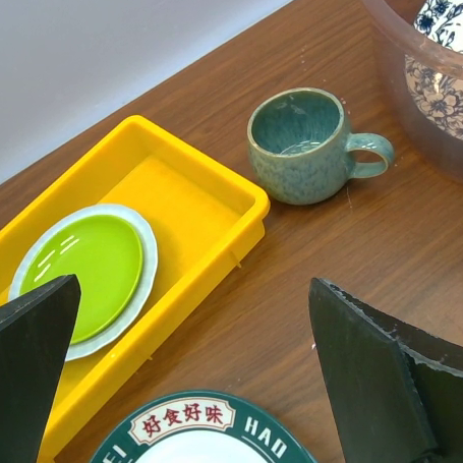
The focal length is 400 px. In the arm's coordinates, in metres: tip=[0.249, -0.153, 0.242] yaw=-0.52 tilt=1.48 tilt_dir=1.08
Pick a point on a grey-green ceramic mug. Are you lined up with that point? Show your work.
Grey-green ceramic mug: pixel (320, 147)
Where the gripper would land if lowered straight down: (295, 406)
Error right in the picture: about 0.061 m
Error up in the picture: about 0.189 m
Picture right, in the arm's axes = (cos(yaw), sin(yaw)) = (cos(-0.52), sin(-0.52)) = (0.868, -0.497)
Picture up, in the arm's axes = (-sin(yaw), cos(yaw)) = (0.497, 0.868)
Move = error right * picture right + error up * picture up = 0.061 * (0.868, -0.497) + 0.189 * (0.497, 0.868) = (0.147, 0.134) m
Target = tip + move = (0.249, -0.153) + (0.147, 0.134) = (0.396, -0.019) m
Distance to move = sqrt(0.147^2 + 0.134^2) = 0.199 m
Lined up (within 0.02 m)? 0.199 >= 0.02, so no
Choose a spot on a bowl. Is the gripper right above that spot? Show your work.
Bowl: pixel (405, 51)
Where the gripper would land if lowered straight down: (295, 406)
Error right in the picture: about 0.133 m
Error up in the picture: about 0.201 m
Picture right, in the arm's axes = (cos(yaw), sin(yaw)) = (cos(-0.52), sin(-0.52)) = (0.868, -0.497)
Picture up, in the arm's axes = (-sin(yaw), cos(yaw)) = (0.497, 0.868)
Move = error right * picture right + error up * picture up = 0.133 * (0.868, -0.497) + 0.201 * (0.497, 0.868) = (0.215, 0.108) m
Target = tip + move = (0.249, -0.153) + (0.215, 0.108) = (0.464, -0.045) m
Distance to move = sqrt(0.215^2 + 0.108^2) = 0.241 m
Lined up (within 0.02 m)? 0.241 >= 0.02, so no
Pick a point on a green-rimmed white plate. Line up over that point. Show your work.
Green-rimmed white plate: pixel (197, 426)
Where the gripper would land if lowered straight down: (295, 406)
Error right in the picture: about -0.074 m
Error up in the picture: about -0.016 m
Picture right, in the arm's axes = (cos(yaw), sin(yaw)) = (cos(-0.52), sin(-0.52)) = (0.868, -0.497)
Picture up, in the arm's axes = (-sin(yaw), cos(yaw)) = (0.497, 0.868)
Move = error right * picture right + error up * picture up = -0.074 * (0.868, -0.497) + (-0.016) * (0.497, 0.868) = (-0.072, 0.023) m
Target = tip + move = (0.249, -0.153) + (-0.072, 0.023) = (0.177, -0.130) m
Distance to move = sqrt((-0.072)^2 + 0.023^2) = 0.076 m
Lined up already (within 0.02 m)? 0.076 >= 0.02, so no
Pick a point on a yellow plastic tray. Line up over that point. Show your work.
Yellow plastic tray: pixel (204, 211)
Where the gripper would land if lowered straight down: (295, 406)
Error right in the picture: about -0.077 m
Error up in the picture: about 0.214 m
Picture right, in the arm's axes = (cos(yaw), sin(yaw)) = (cos(-0.52), sin(-0.52)) = (0.868, -0.497)
Picture up, in the arm's axes = (-sin(yaw), cos(yaw)) = (0.497, 0.868)
Move = error right * picture right + error up * picture up = -0.077 * (0.868, -0.497) + 0.214 * (0.497, 0.868) = (0.040, 0.224) m
Target = tip + move = (0.249, -0.153) + (0.040, 0.224) = (0.289, 0.071) m
Distance to move = sqrt(0.040^2 + 0.224^2) = 0.228 m
Lined up already (within 0.02 m)? 0.228 >= 0.02, so no
